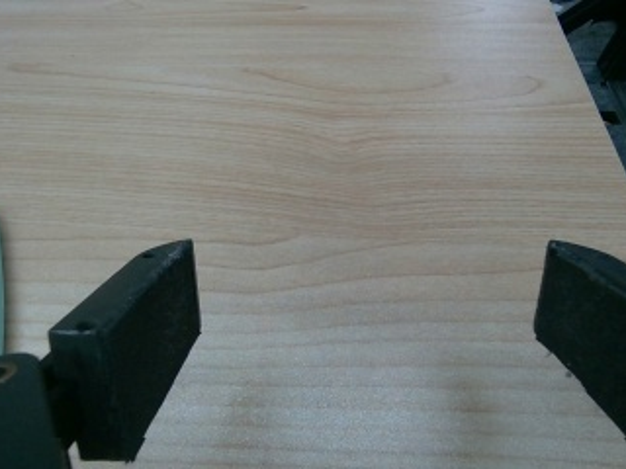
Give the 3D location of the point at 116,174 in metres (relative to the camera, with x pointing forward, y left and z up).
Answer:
(0.170, 0.077, 0.023)

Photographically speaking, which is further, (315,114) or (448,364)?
(315,114)

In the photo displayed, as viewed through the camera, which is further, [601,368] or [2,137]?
[2,137]

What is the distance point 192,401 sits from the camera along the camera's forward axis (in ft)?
0.396

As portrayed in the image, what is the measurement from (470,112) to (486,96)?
1.3 cm

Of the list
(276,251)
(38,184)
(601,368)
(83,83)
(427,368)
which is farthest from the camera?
(83,83)

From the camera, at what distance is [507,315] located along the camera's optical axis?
0.424ft

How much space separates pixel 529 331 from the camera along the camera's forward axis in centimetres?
12.6

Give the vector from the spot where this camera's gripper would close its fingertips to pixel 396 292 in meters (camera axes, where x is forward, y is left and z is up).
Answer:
(0.024, -0.013, -0.012)

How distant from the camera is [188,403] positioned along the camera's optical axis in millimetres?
120

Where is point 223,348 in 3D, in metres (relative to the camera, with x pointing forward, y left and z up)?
(0.129, 0.027, -0.034)

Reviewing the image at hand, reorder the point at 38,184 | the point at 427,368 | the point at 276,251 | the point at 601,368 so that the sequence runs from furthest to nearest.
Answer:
the point at 38,184, the point at 276,251, the point at 427,368, the point at 601,368

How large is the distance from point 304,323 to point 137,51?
0.556 ft

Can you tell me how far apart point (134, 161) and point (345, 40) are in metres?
0.119

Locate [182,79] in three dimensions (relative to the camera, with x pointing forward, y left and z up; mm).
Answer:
(202, 61, 73)

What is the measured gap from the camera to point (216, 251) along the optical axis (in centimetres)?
14.8

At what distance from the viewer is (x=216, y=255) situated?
5.79 inches

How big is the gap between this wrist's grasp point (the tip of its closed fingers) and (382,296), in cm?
2.8

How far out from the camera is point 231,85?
198 mm

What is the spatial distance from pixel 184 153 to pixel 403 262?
0.099 metres

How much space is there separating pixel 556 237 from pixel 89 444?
0.146 metres

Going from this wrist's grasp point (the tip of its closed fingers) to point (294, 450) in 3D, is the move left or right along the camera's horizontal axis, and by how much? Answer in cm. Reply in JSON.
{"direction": "left", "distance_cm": 1.9}

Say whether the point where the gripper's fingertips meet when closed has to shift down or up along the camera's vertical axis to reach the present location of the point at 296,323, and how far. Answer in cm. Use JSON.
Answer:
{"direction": "down", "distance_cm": 2.1}

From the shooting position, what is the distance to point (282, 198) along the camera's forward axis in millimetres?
159

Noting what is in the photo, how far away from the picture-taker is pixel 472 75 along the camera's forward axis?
19.5 cm

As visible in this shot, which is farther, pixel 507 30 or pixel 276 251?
pixel 507 30
